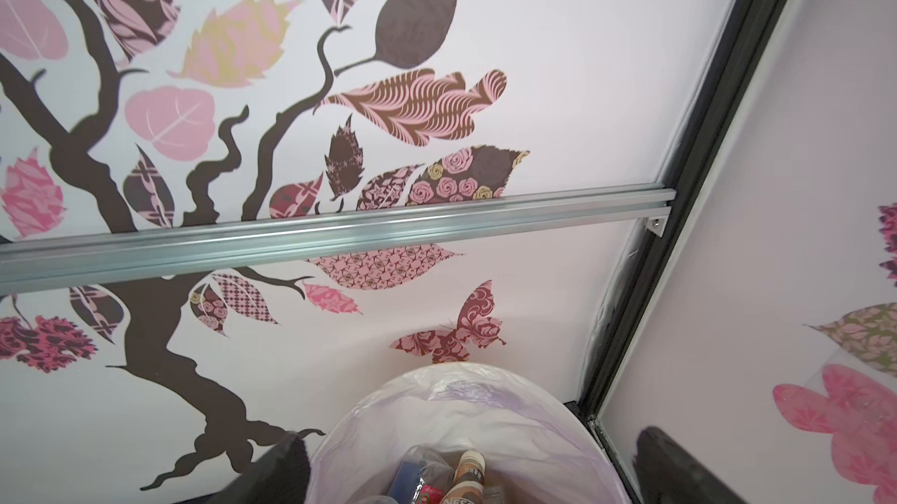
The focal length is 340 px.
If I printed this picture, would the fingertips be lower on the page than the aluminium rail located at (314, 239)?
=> Yep
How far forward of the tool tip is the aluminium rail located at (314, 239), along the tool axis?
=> About 24.1 centimeters
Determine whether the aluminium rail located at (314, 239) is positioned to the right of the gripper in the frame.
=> Nope
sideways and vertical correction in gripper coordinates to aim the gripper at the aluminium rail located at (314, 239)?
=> Left: 14.7 centimeters; down: 5.0 centimeters
